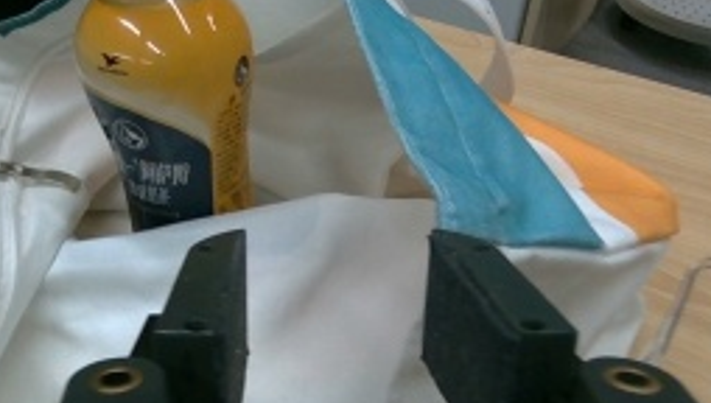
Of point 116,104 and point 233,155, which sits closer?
point 116,104

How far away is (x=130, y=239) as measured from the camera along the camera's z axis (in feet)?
0.711

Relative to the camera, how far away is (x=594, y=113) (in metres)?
0.410

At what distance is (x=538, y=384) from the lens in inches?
2.96

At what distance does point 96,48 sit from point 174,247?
0.072 m

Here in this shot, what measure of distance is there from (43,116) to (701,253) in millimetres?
324

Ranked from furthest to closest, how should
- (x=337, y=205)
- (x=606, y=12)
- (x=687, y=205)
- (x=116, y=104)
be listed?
1. (x=606, y=12)
2. (x=687, y=205)
3. (x=337, y=205)
4. (x=116, y=104)

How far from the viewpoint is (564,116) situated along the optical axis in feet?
1.332

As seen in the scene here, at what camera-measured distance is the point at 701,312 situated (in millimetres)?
286

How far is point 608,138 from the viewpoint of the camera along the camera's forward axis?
0.389 m

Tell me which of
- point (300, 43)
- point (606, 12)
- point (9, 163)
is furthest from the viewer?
point (606, 12)

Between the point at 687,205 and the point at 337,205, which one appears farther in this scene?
the point at 687,205

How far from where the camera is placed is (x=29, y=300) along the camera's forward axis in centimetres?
21.5

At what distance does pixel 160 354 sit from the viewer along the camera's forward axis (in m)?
0.070

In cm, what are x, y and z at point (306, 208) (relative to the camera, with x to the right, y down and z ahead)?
(-1.8, 0.3, 21.9)

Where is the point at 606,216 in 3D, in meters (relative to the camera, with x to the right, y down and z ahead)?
(0.072, 0.005, 0.186)

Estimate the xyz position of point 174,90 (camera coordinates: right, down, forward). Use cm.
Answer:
(-5.7, -3.5, 18.9)

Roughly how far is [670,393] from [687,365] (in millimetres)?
224

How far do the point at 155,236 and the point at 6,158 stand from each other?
9.3 cm

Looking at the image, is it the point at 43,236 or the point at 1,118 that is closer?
the point at 43,236

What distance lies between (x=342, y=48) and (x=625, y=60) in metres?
1.666

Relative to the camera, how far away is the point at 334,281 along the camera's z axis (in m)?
0.211
